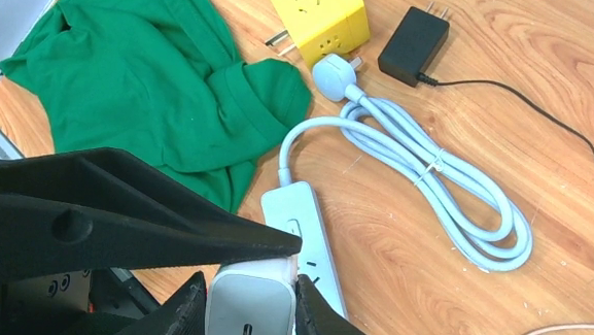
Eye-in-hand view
Quick check: is the black adapter located at (x=417, y=39) narrow enough for fingers that open to 0.6 in? Answer in JSON. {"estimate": false}
Left or right: which way does the yellow cube adapter located at (x=320, y=7) travel to reach the black adapter located at (x=417, y=39) in this shot? Answer in JSON. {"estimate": "right"}
